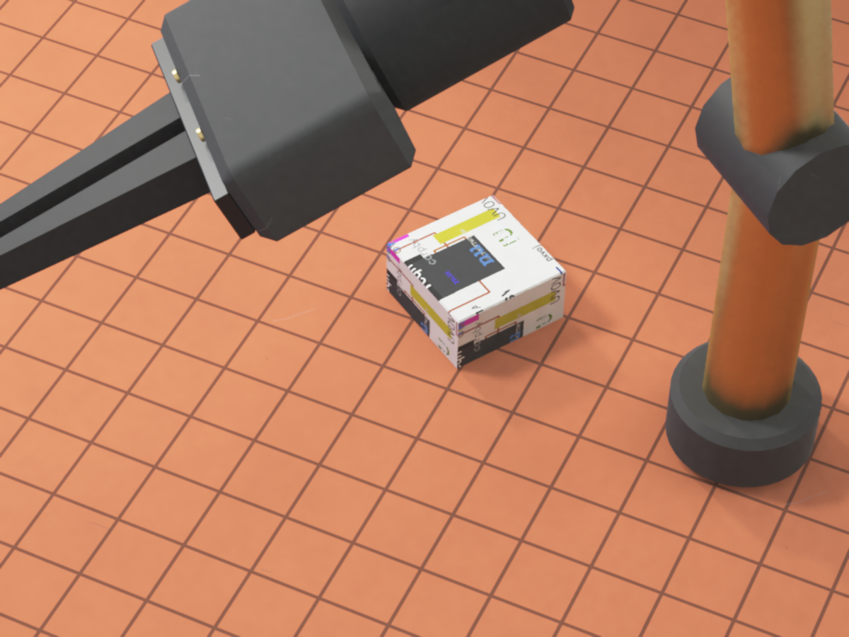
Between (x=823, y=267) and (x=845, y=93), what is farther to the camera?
(x=845, y=93)

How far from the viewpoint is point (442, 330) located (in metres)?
1.199

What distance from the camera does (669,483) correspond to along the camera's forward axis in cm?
115.6

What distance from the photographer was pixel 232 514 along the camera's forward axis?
1140mm

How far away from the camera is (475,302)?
3.896 ft

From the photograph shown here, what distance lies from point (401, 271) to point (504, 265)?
5.2 cm

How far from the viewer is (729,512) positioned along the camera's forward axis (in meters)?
1.145

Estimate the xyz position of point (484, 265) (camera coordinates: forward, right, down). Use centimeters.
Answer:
(120.5, 3.0, -2.7)

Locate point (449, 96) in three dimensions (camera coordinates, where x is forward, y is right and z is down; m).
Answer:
(1.341, 0.014, -0.123)

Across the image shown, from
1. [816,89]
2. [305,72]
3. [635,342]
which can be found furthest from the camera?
[635,342]

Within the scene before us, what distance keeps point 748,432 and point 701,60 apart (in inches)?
12.01

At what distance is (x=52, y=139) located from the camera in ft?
4.310

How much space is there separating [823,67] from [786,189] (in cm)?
5.6

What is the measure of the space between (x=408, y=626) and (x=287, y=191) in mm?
336

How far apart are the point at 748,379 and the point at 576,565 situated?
117 mm

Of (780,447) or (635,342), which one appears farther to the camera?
(635,342)

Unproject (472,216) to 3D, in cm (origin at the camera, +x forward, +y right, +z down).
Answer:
(122.8, 2.4, -5.1)

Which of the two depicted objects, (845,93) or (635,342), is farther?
(845,93)

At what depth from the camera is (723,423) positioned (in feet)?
3.728

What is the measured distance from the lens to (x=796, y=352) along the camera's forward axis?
1118mm

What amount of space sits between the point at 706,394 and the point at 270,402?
0.213 m

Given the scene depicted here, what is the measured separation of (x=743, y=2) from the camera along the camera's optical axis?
949mm

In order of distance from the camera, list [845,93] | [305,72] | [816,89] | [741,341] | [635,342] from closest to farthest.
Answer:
1. [305,72]
2. [816,89]
3. [741,341]
4. [635,342]
5. [845,93]
